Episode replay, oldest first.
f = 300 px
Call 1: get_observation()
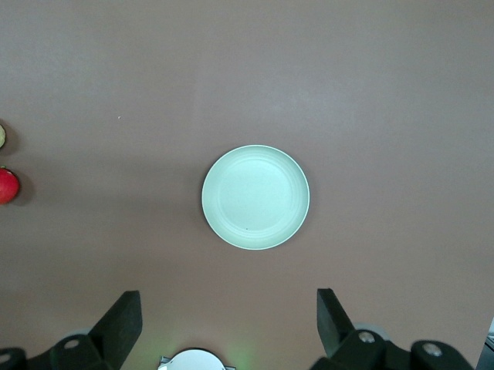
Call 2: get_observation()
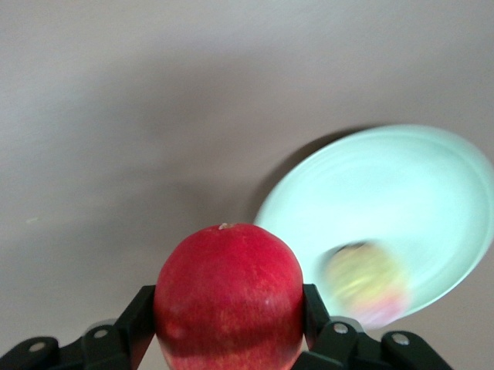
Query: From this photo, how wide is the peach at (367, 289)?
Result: 7.0 centimetres
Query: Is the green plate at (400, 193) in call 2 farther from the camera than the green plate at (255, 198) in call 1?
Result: No
